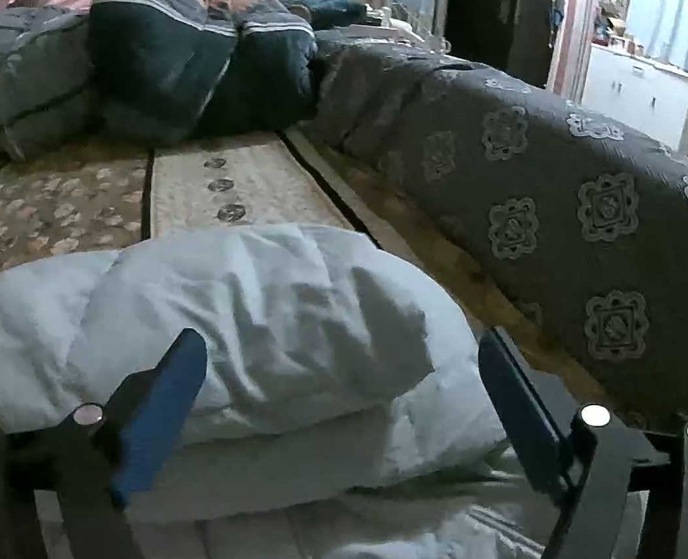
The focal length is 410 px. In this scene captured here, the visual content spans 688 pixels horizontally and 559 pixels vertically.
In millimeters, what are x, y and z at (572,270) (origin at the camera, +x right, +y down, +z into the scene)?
(243, -3, 386)

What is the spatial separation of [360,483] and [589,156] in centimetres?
38.5

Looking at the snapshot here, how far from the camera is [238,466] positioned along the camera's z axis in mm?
195

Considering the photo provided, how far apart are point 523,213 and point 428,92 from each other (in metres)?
0.271

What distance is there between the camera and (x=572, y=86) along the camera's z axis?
2.771m

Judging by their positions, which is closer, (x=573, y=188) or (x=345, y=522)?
(x=345, y=522)

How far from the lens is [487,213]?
48.9cm

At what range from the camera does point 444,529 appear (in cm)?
22.0

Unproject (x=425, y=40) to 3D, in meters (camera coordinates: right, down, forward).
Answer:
(0.344, -0.980, 1.451)

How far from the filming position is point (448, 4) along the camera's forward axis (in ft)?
6.429

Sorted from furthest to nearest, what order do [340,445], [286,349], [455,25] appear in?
1. [455,25]
2. [340,445]
3. [286,349]

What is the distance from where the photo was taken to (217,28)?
2.581 ft

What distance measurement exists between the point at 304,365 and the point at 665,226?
348 mm

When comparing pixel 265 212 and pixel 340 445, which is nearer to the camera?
pixel 340 445

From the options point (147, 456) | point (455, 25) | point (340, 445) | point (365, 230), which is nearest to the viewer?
point (147, 456)

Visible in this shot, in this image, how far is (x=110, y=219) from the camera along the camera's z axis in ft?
1.802

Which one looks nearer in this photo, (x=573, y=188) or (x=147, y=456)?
(x=147, y=456)

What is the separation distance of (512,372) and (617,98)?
3416 millimetres

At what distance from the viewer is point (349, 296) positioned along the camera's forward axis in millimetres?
201

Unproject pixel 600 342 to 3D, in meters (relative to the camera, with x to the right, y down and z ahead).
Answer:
(0.259, 0.072, 0.352)

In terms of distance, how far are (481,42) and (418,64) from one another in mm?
1787

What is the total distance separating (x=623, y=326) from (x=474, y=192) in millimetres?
265

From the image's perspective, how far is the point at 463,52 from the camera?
2.086m
